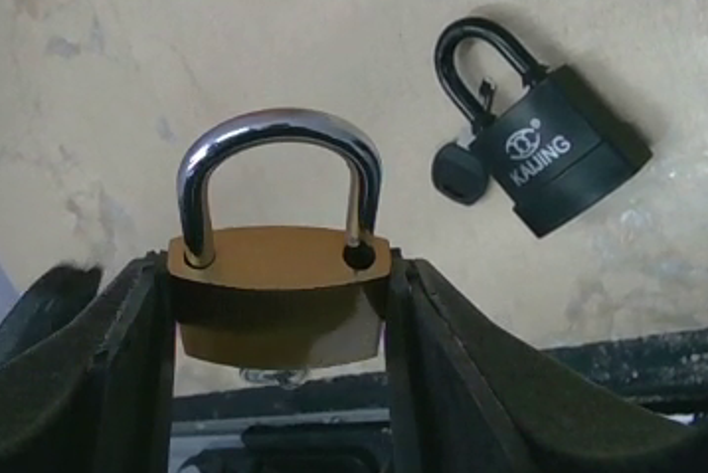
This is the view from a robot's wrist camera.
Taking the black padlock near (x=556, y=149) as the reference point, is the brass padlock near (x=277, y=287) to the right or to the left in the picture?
left
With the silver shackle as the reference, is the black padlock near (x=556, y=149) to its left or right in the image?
right
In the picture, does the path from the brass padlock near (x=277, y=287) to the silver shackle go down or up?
up
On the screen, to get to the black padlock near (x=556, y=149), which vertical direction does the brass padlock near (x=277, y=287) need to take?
up
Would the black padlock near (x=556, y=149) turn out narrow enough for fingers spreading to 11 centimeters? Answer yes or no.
yes
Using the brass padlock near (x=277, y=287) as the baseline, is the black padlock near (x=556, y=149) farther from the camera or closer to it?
farther
